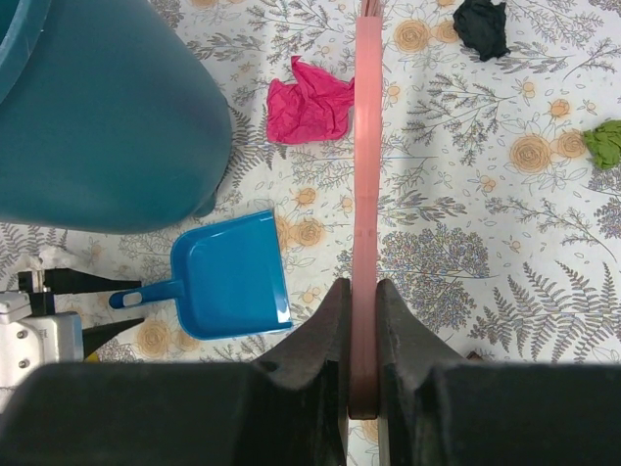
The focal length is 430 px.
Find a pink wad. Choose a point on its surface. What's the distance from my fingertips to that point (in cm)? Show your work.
Where the fingertips would meet: pixel (364, 288), depth ≈ 14.9 cm
Pink wad: pixel (309, 104), depth ≈ 43.4 cm
Forward = object depth - fingertip depth = 43.4 - 14.9 = 28.5 cm
Right of the fingertips ≈ -5.8 cm
Down from the fingertips ≈ -15.3 cm
Distance = sqrt(forward^2 + right^2 + down^2) = sqrt(28.5^2 + (-5.8)^2 + (-15.3)^2) = 32.9 cm
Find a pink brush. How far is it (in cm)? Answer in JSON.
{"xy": [363, 396], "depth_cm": 11.7}
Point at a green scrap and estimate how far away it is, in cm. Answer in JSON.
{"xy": [617, 142], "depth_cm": 39.4}
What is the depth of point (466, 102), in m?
0.44
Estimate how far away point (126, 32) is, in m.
0.27
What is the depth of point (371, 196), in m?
0.13
